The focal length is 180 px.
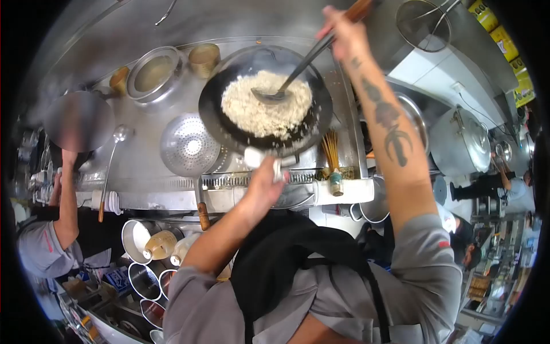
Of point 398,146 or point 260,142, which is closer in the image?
point 398,146

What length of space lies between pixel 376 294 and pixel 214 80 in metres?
0.699

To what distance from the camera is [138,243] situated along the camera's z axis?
0.555m

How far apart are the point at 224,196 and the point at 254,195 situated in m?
0.309

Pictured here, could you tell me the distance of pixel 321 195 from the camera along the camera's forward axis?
65.8 cm

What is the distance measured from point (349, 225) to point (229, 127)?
133.4 cm

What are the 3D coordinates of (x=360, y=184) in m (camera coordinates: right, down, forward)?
(0.360, 0.041, 0.695)

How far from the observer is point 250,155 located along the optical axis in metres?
0.423

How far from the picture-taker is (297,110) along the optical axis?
0.602 meters

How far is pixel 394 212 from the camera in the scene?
25.3 cm

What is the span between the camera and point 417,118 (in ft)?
1.964

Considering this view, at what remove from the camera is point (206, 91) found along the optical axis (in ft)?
1.629

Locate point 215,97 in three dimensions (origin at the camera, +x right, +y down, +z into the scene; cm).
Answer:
(-21.1, -26.6, 53.6)

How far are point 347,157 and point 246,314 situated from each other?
780 millimetres

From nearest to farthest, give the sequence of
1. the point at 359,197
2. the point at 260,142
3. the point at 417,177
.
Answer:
the point at 417,177
the point at 260,142
the point at 359,197

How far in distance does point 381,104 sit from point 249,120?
44.6 centimetres

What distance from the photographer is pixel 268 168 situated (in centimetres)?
38.6

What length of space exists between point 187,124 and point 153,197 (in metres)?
0.345

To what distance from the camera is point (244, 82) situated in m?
0.613

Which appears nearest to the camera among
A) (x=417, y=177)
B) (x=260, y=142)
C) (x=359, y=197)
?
(x=417, y=177)

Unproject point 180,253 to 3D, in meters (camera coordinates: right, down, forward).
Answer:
(-0.277, 0.224, 0.415)
